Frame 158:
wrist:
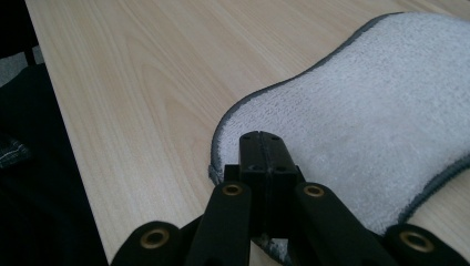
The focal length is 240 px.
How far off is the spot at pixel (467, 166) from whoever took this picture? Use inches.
I'd say 4.4 inches.
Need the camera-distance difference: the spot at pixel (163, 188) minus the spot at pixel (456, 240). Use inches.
Close to 1.4 inches.
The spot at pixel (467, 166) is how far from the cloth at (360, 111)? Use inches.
Close to 2.2 inches.
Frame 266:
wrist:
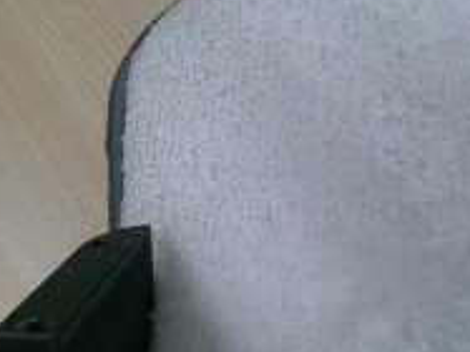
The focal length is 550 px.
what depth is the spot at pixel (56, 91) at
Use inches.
That's 5.7 inches.
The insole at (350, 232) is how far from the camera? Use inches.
It's roughly 3.5 inches from the lens.
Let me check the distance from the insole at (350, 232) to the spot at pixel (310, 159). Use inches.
That's roughly 0.6 inches.
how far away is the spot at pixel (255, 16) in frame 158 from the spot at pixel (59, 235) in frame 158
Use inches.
roughly 10.1 inches
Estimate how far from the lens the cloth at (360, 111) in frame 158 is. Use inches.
Looks like 4.6 inches.
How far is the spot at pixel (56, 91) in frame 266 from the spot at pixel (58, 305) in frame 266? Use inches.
That's roughly 3.4 inches.
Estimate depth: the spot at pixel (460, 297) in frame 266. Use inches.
It's 3.1 inches away.
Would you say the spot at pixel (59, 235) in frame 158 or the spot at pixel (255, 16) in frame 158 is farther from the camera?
The spot at pixel (59, 235) in frame 158 is further away.
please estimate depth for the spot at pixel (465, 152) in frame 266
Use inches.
Roughly 3.5 inches from the viewpoint.
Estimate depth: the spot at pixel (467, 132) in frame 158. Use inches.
Its depth is about 4.7 inches.
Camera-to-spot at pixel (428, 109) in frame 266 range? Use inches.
It's roughly 3.7 inches from the lens.
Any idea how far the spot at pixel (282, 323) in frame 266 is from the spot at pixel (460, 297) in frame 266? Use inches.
1.1 inches or so.
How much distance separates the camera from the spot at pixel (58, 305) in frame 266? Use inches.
Around 2.7 inches.
